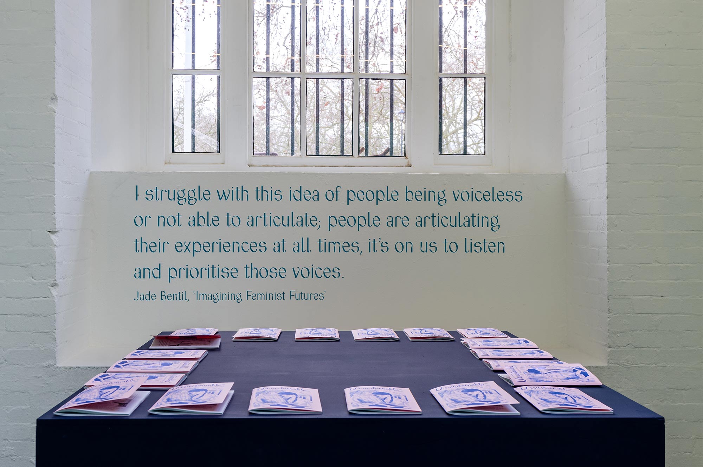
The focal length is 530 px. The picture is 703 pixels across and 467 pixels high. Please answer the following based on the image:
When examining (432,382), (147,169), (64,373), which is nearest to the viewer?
(432,382)

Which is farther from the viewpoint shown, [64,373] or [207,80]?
[207,80]

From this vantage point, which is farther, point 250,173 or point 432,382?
point 250,173

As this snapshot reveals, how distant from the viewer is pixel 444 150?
10.6ft

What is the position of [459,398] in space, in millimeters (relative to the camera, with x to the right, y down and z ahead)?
(271, 416, 1325)

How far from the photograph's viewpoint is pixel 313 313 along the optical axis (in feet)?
9.50

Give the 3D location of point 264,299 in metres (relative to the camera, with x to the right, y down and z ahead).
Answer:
(-0.47, 0.36, 2.88)

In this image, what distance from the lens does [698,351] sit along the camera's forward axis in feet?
8.58

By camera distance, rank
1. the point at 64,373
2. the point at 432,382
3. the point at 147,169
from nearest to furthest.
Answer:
1. the point at 432,382
2. the point at 64,373
3. the point at 147,169

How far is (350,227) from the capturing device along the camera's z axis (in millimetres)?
2891

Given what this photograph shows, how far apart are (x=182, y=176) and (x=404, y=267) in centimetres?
131

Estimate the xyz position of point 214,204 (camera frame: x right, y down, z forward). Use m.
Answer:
(-0.74, -0.16, 2.86)

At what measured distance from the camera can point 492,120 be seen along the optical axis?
127 inches

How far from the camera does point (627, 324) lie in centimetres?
262

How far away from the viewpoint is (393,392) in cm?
138

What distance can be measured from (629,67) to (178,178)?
93.9 inches

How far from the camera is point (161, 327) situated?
2.86 m

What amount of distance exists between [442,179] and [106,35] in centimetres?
202

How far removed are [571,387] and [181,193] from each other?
217 centimetres

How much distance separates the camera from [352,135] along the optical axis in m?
3.21

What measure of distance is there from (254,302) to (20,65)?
162 centimetres

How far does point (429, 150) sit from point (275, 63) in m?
1.08
